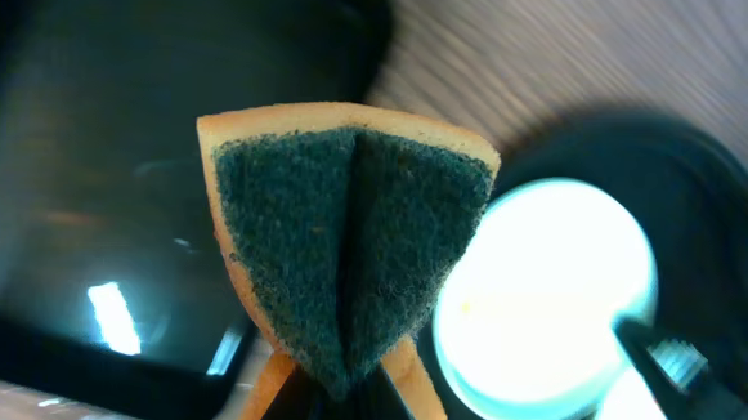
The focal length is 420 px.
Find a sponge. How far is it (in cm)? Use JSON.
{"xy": [349, 184], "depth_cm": 7.3}
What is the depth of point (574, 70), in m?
0.310
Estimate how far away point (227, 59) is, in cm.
24.5
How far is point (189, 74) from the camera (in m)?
0.241
